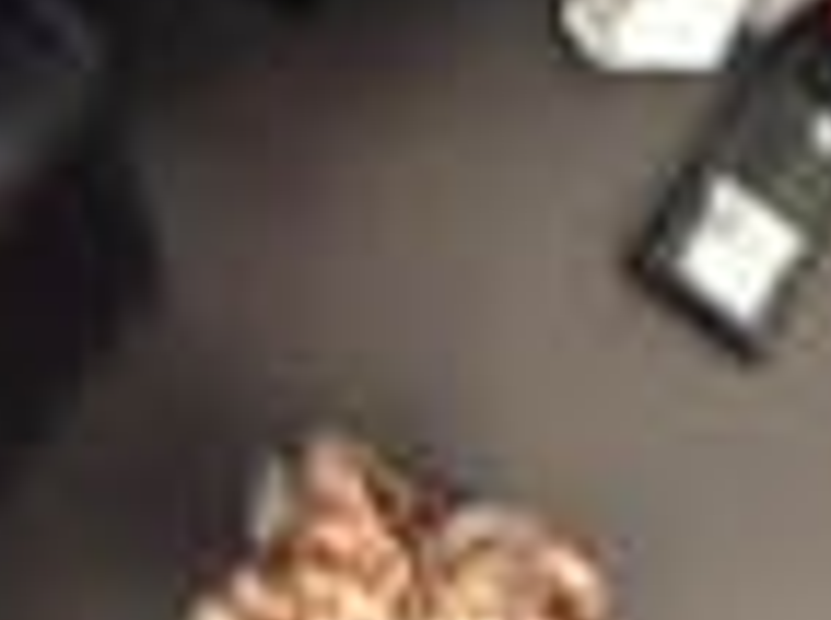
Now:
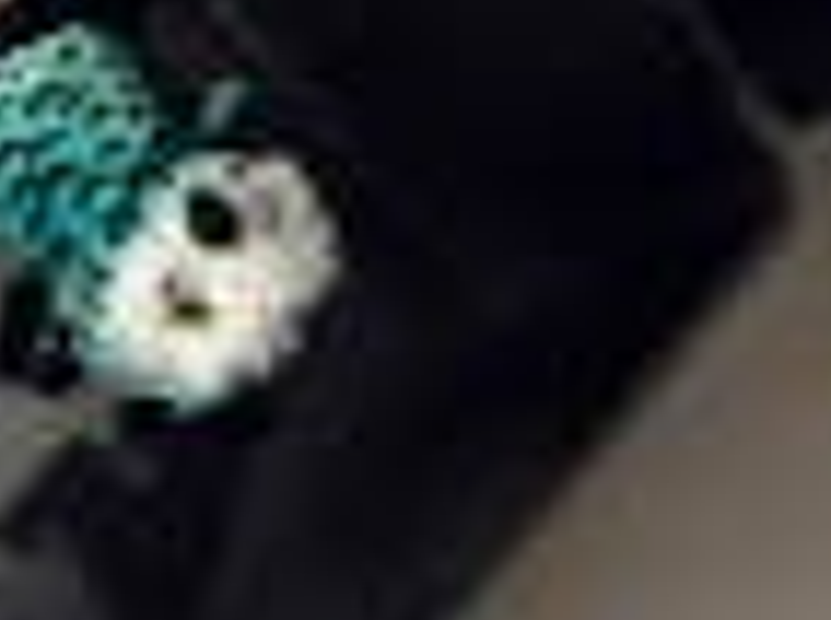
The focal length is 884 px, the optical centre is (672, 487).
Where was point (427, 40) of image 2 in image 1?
out of view
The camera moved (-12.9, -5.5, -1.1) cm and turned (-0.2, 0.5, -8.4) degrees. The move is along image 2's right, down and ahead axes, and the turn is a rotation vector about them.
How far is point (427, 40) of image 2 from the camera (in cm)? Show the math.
Same point in image 1: out of view, so can't triangulate
Depth by eye: about 19.6 cm
